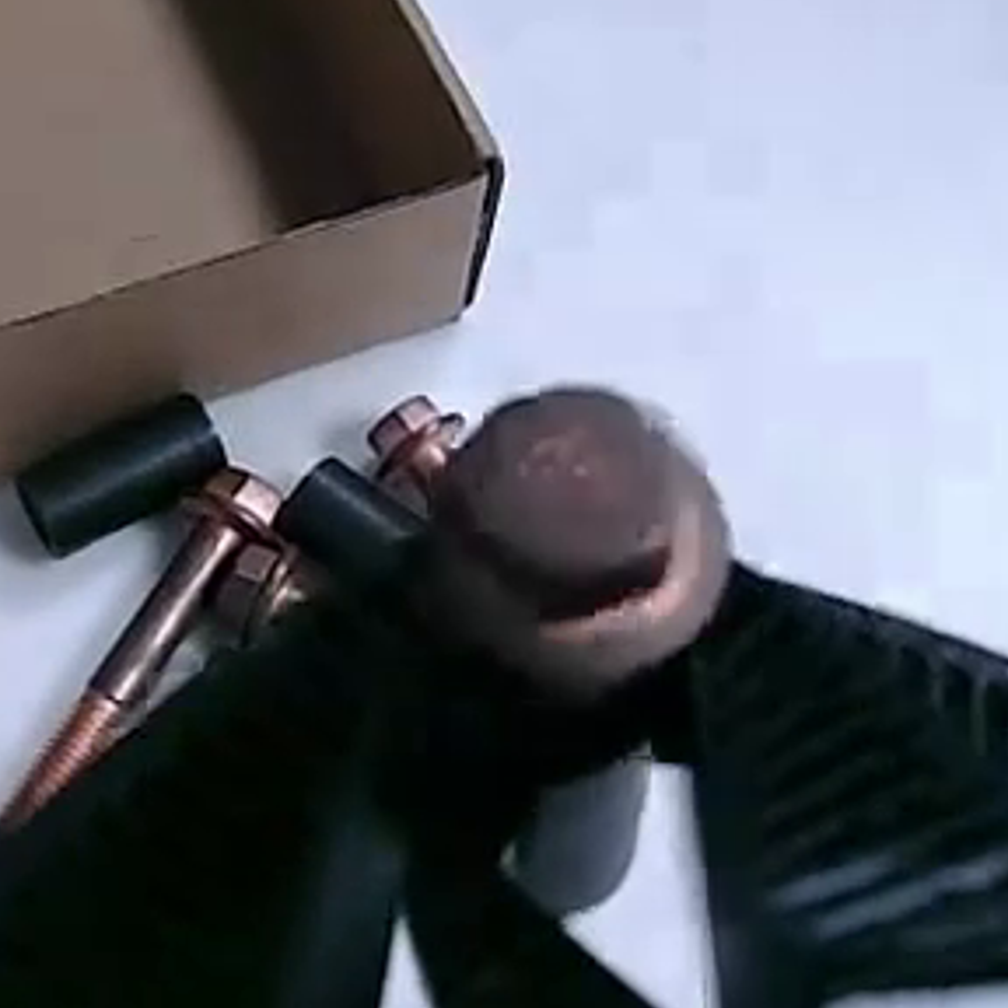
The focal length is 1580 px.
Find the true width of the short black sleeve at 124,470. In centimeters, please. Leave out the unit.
1.8
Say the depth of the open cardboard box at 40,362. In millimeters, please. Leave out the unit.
265
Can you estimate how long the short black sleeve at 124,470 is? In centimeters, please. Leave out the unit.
3.5
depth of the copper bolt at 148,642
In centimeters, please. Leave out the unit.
27.4
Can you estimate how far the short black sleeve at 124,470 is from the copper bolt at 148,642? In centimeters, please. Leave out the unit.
3.1
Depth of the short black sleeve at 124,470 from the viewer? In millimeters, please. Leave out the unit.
282
